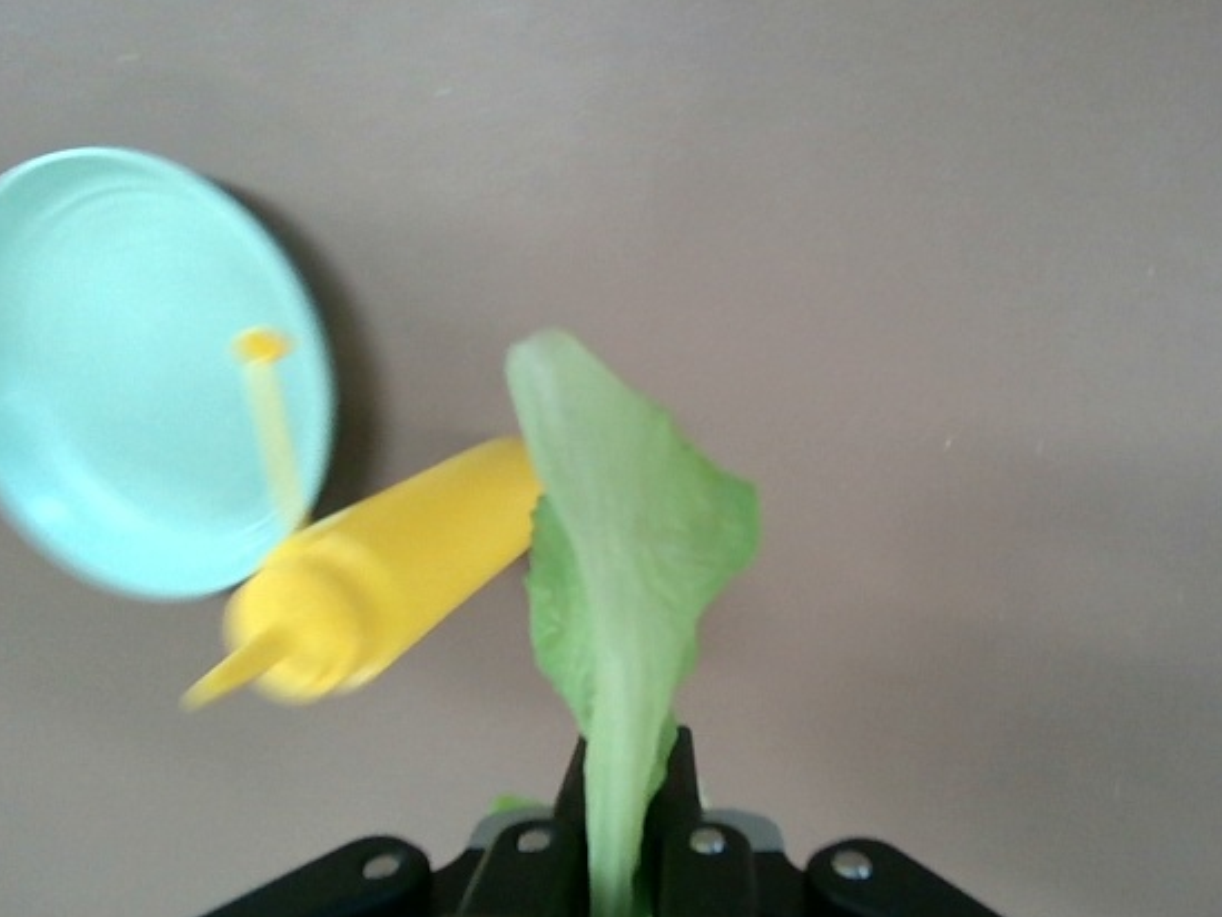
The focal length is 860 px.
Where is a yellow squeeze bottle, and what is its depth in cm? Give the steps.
Pixel: (366, 582)
Opposite edges: (327, 520), (396, 657)
Apparent span = √((396 − 327)² + (657 − 520)²) = 153 px
Physical span ≈ 4.5 cm
Distance = focal length × physical span ÷ apparent span = 860 × 4.5 ÷ 153 = 25.3 cm
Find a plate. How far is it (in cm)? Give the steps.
Pixel: (127, 270)
Opposite edges: (158, 159), (158, 597)
Apparent span = 597 − 159 = 438 px
Physical span ≈ 19.7 cm
Distance = focal length × physical span ÷ apparent span = 860 × 19.7 ÷ 438 = 38.7 cm
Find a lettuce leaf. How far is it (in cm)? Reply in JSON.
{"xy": [646, 528], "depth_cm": 14.5}
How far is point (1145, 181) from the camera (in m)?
0.294
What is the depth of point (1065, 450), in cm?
32.0
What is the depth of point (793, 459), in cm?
34.2
